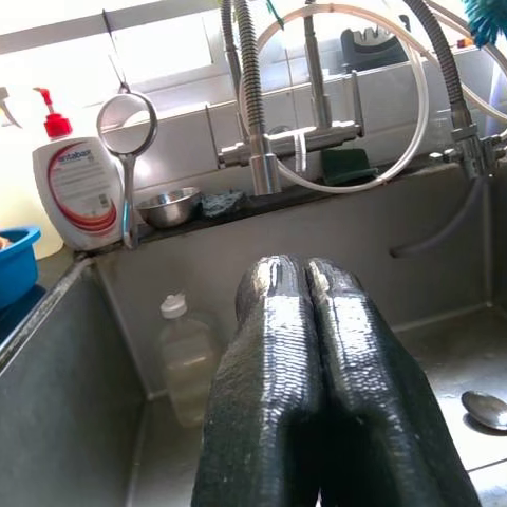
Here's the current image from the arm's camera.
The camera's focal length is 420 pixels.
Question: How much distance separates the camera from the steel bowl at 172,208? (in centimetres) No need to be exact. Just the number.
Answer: 52

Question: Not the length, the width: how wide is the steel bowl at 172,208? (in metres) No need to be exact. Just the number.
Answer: 0.07

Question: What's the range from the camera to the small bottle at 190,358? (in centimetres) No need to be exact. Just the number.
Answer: 50

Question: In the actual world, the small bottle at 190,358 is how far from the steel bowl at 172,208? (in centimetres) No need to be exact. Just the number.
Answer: 18

